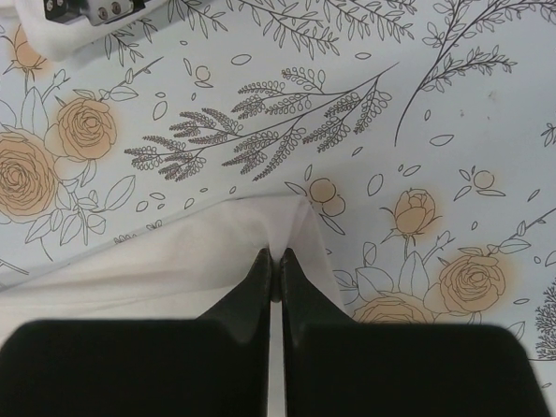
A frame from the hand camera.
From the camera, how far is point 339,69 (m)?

0.142 m.

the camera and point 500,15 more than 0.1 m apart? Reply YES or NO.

YES.

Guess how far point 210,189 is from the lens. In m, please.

0.156 m.

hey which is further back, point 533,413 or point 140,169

Point 140,169.

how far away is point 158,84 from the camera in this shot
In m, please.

0.150 m.

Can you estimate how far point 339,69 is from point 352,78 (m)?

0.006 m.

